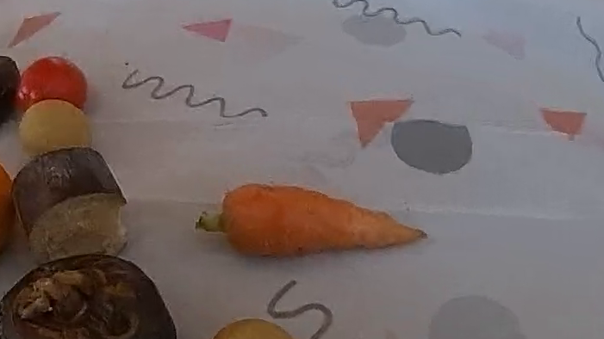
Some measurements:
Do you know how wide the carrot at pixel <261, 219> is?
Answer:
1.8 cm.
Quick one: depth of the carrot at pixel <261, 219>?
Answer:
14.8 cm.
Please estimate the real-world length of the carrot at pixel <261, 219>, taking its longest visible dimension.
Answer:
6.1 cm.
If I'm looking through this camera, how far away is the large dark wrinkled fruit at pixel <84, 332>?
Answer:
11.8 cm.
